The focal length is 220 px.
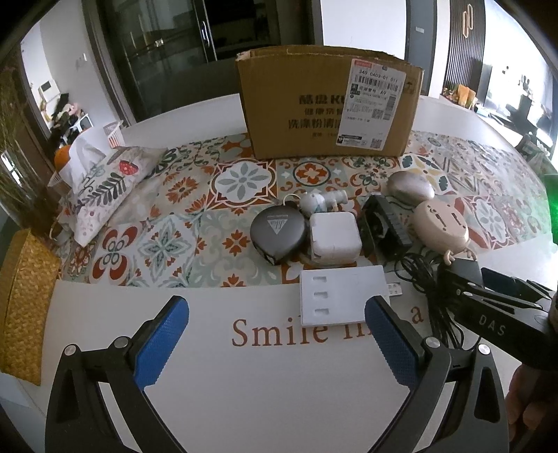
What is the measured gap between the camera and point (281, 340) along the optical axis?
0.162 metres

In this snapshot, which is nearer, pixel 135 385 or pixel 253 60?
pixel 135 385

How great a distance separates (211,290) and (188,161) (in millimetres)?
241

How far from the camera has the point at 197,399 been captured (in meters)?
0.135

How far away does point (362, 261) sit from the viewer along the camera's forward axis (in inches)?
7.63

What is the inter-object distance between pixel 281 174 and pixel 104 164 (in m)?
0.297

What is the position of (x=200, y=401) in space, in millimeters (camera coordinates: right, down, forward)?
(-65, 140, 134)

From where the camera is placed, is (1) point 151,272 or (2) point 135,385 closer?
(2) point 135,385

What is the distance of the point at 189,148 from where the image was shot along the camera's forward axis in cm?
35.8

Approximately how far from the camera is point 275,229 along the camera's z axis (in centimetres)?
19.2

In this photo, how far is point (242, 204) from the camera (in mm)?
252

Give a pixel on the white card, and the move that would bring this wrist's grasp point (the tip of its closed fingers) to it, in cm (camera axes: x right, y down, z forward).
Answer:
(335, 296), offset (4.7, 1.3, 3.2)

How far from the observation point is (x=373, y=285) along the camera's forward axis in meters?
0.163

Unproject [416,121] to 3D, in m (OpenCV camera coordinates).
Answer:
(0.326, -0.270, 0.365)

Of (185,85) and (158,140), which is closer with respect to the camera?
(158,140)

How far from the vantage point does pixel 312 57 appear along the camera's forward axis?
17.3cm

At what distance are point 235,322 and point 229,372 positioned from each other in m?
0.046

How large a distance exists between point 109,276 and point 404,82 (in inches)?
17.64
